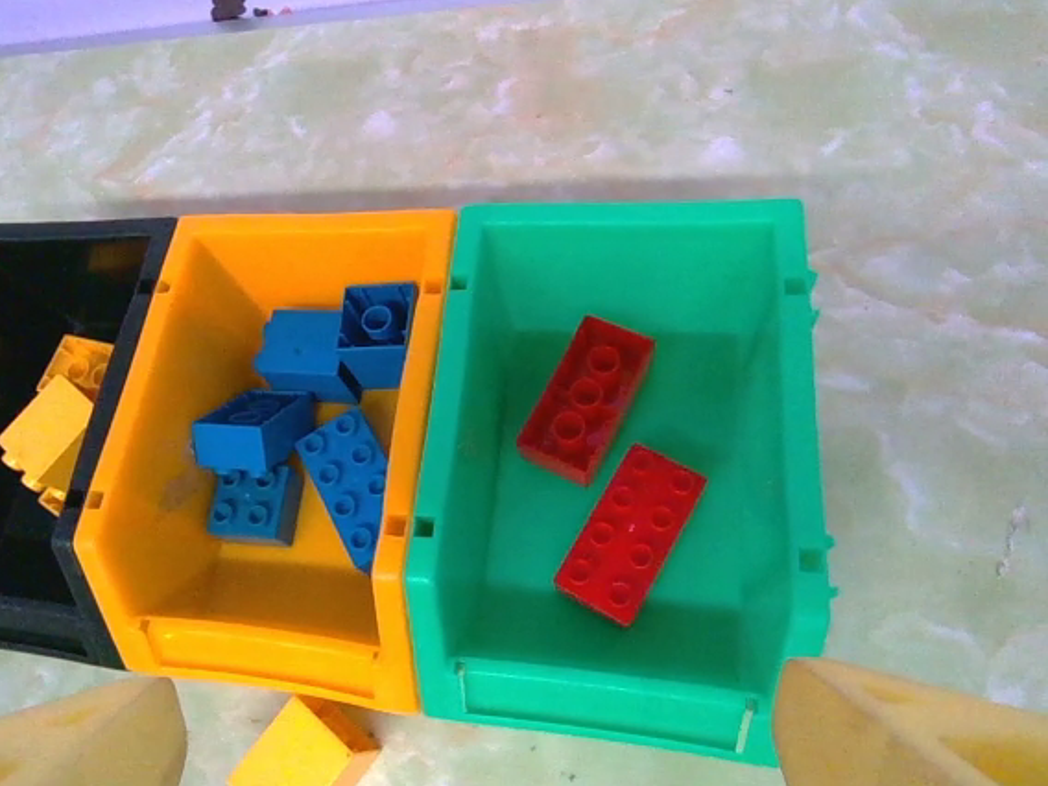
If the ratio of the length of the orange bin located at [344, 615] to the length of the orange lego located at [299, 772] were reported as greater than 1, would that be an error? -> no
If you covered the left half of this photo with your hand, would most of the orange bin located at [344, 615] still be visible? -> no
